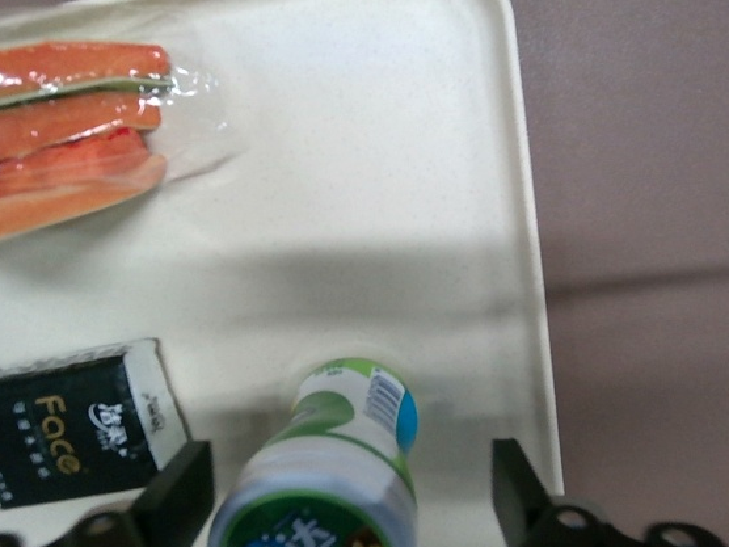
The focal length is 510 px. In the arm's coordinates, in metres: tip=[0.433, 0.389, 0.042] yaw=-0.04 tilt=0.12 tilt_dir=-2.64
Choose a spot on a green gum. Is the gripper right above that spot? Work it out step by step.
Green gum: at (337, 495)
Going straight down, the gripper lands at: (356, 447)
Error right in the image ≈ 0.001 m
Error up in the image ≈ 0.007 m (as if seen from straight overhead; perspective puts the point's pixel below the landing spot)
Image right, in the arm's axes = (cos(yaw), sin(yaw)) = (cos(-0.04), sin(-0.04)) = (0.999, -0.040)
Image up, in the arm's axes = (-sin(yaw), cos(yaw)) = (0.040, 0.999)
Move = error right × image right + error up × image up = 0.001 × (0.999, -0.040) + 0.007 × (0.040, 0.999) = (0.001, 0.007) m
Target = tip + move = (0.433, 0.389) + (0.001, 0.007) = (0.434, 0.396) m
Distance to move = √(0.001² + 0.007²) = 0.007 m
Lined up (within 0.02 m)? 0.007 < 0.02, so yes
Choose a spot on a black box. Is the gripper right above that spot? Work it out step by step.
Black box: at (70, 437)
Going straight down, the gripper lands at: (356, 447)
Error right in the image ≈ -0.111 m
Error up in the image ≈ -0.010 m
Image right, in the arm's axes = (cos(yaw), sin(yaw)) = (cos(-0.04), sin(-0.04)) = (0.999, -0.040)
Image up, in the arm's axes = (-sin(yaw), cos(yaw)) = (0.040, 0.999)
Move = error right × image right + error up × image up = -0.111 × (0.999, -0.040) + (-0.010) × (0.040, 0.999) = (-0.111, -0.006) m
Target = tip + move = (0.433, 0.389) + (-0.111, -0.006) = (0.322, 0.383) m
Distance to move = √((-0.111)² + (-0.006)²) = 0.111 m
Lined up (within 0.02 m)? 0.111 ≥ 0.02, so no
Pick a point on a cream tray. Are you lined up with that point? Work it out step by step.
Cream tray: at (395, 155)
Going straight down, the gripper lands at: (356, 447)
Error right in the image ≈ 0.008 m
Error up in the image ≈ 0.088 m
Image right, in the arm's axes = (cos(yaw), sin(yaw)) = (cos(-0.04), sin(-0.04)) = (0.999, -0.040)
Image up, in the arm's axes = (-sin(yaw), cos(yaw)) = (0.040, 0.999)
Move = error right × image right + error up × image up = 0.008 × (0.999, -0.040) + 0.088 × (0.040, 0.999) = (0.012, 0.088) m
Target = tip + move = (0.433, 0.389) + (0.012, 0.088) = (0.445, 0.477) m
Distance to move = √(0.012² + 0.088²) = 0.089 m
Lined up (within 0.02 m)? 0.089 ≥ 0.02, so no
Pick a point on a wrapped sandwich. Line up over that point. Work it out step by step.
Wrapped sandwich: at (55, 117)
Going straight down, the gripper lands at: (356, 447)
Error right in the image ≈ -0.086 m
Error up in the image ≈ 0.101 m
Image right, in the arm's axes = (cos(yaw), sin(yaw)) = (cos(-0.04), sin(-0.04)) = (0.999, -0.040)
Image up, in the arm's axes = (-sin(yaw), cos(yaw)) = (0.040, 0.999)
Move = error right × image right + error up × image up = -0.086 × (0.999, -0.040) + 0.101 × (0.040, 0.999) = (-0.082, 0.104) m
Target = tip + move = (0.433, 0.389) + (-0.082, 0.104) = (0.351, 0.493) m
Distance to move = √((-0.082)² + 0.104²) = 0.132 m
Already lined up (within 0.02 m)? 0.132 ≥ 0.02, so no
